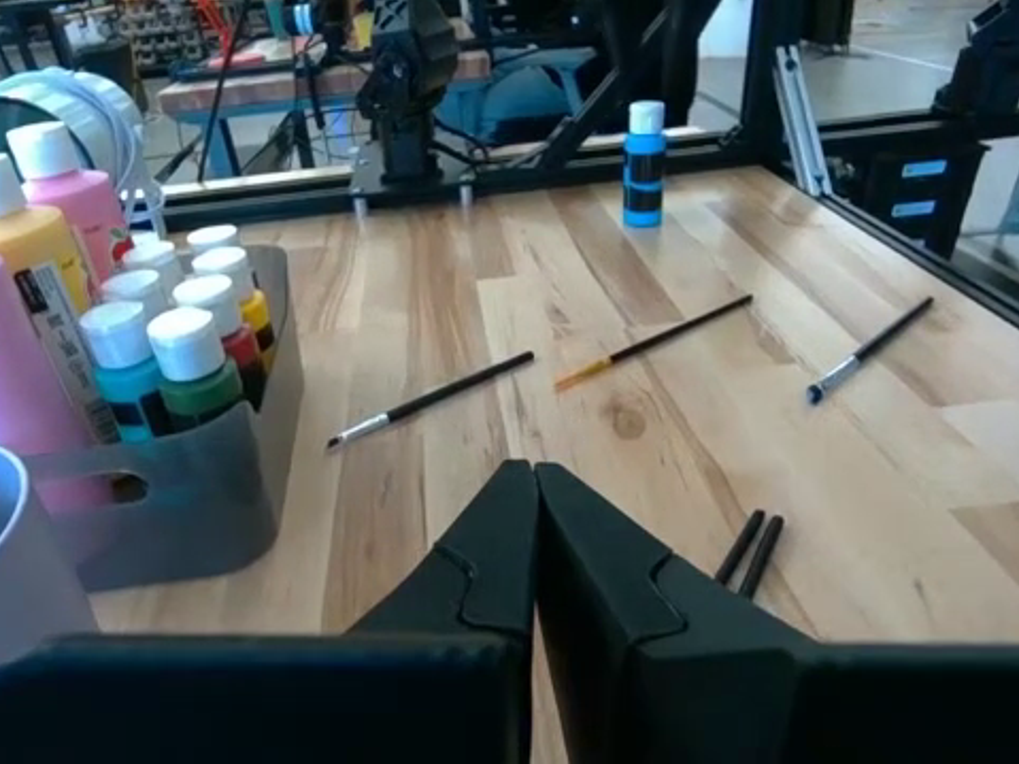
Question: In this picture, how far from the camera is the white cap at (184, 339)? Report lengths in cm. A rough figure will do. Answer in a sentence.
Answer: Relative to the camera, the white cap at (184, 339) sits at a depth of 28 centimeters.

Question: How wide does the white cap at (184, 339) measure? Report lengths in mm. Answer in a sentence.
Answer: The physical width of the white cap at (184, 339) comes out to 26 millimeters.

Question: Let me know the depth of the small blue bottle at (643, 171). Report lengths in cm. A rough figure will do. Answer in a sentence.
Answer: The estimated depth of the small blue bottle at (643, 171) from the camera is 58 centimeters.

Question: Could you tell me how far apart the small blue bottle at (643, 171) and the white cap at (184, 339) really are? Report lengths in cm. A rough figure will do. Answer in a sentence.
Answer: From the small blue bottle at (643, 171) to the white cap at (184, 339) it is 43 centimeters.

